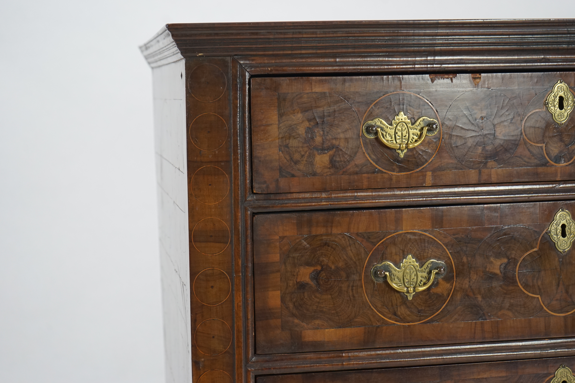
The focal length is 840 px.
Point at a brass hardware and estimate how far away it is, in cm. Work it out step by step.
Location: (409, 274)
Opposite edges: (371, 275), (445, 273)
Span in pixels = √((445 - 371)² + (275 - 273)²) = 74 px
Real span ≈ 9.4 cm
Depth = focal length × real span / span in pixels = 840 × 9.4 / 74 = 106.7 cm
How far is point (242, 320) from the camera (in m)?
1.057
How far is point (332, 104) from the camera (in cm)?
103.7
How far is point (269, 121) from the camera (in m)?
1.029
